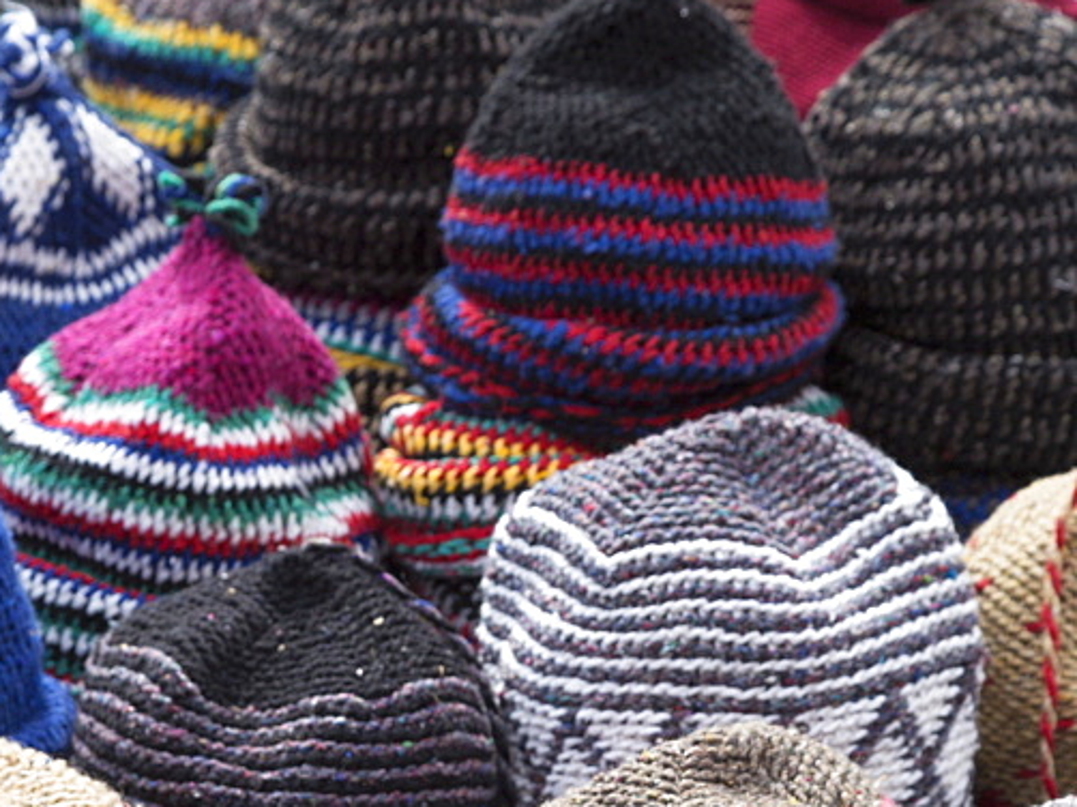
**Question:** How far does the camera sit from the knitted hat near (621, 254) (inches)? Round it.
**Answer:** 72 inches

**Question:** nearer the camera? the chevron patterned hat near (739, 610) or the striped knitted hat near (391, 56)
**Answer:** The chevron patterned hat

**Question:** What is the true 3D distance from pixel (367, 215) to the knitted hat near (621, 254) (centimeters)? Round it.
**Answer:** 22 centimeters

